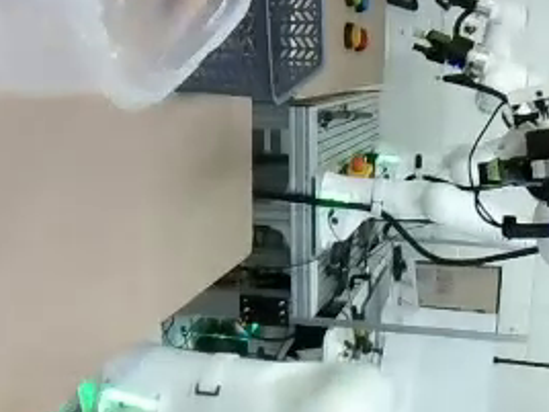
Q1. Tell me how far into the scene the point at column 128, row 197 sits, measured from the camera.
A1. around 31.6in

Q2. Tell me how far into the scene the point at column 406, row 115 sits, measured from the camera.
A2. around 120.0in

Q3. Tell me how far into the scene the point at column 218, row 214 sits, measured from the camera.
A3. around 41.1in

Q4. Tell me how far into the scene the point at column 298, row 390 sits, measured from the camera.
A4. around 37.1in

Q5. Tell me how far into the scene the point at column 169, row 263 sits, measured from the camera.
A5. around 35.6in

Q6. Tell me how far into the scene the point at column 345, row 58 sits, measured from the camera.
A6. around 80.2in

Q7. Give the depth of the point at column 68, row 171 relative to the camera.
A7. around 27.2in

